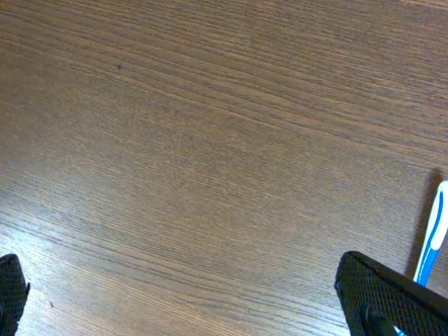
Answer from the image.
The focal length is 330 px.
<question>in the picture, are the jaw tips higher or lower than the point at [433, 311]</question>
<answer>In the picture, the jaw tips appear higher than the point at [433, 311].</answer>
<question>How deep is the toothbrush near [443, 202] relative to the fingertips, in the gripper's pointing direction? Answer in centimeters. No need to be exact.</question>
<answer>That'd be 12 cm.</answer>
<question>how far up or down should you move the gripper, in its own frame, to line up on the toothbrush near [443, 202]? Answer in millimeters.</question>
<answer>Move the gripper 60 mm down.</answer>
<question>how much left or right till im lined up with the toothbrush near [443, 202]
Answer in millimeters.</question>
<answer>Maybe 184 mm to the right.</answer>
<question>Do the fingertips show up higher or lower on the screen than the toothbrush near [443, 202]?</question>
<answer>In the camera image, the fingertips appear lower than the toothbrush near [443, 202].</answer>
